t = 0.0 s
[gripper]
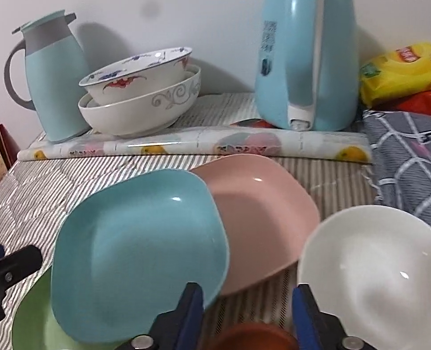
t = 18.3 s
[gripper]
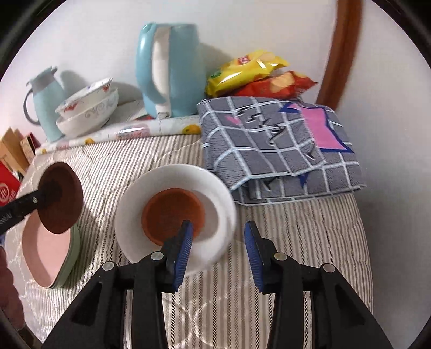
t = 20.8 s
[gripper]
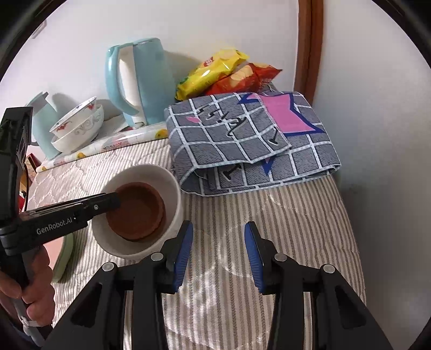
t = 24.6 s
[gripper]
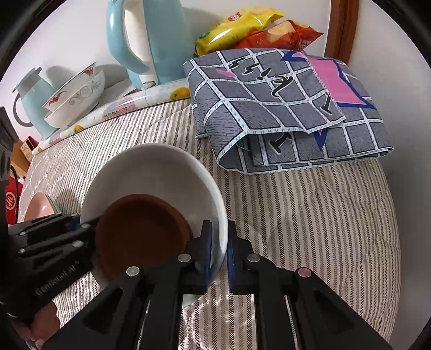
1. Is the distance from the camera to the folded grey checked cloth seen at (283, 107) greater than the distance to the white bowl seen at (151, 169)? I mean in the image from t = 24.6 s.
yes
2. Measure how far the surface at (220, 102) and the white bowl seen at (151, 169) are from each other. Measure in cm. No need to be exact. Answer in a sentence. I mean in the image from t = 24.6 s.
That's roughly 8 centimetres.
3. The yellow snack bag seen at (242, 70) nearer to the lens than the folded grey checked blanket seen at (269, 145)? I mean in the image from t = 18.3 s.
no
